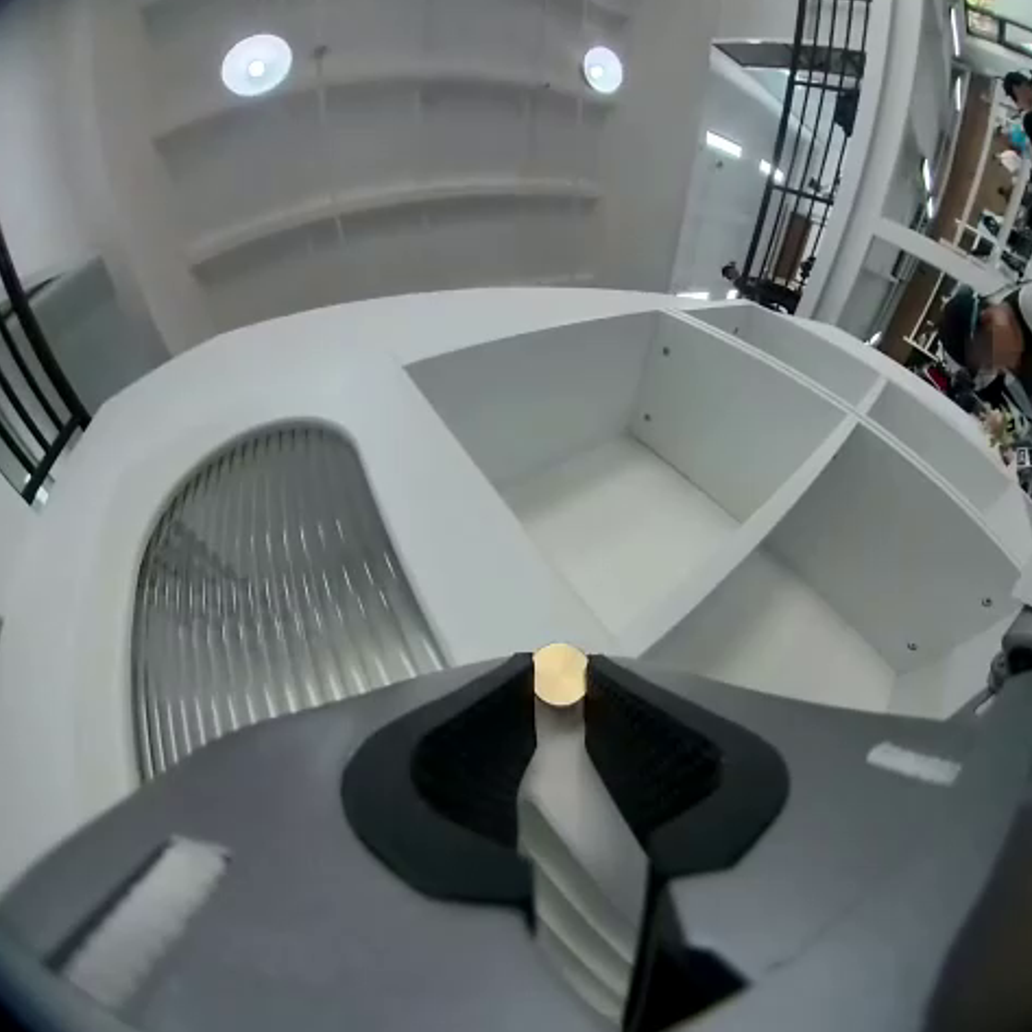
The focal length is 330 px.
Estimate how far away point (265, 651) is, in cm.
11.1
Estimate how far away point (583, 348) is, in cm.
40.6
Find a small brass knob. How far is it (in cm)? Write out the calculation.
Position in the image: (561, 677)
Edges: (560, 644), (560, 708)
Apparent span = 708 - 644 = 64 px
True span ≈ 2.3 cm
Distance from the camera = focal length × true span / apparent span = 330 × 2.3 / 64 = 11.9 cm
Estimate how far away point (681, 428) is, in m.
0.516
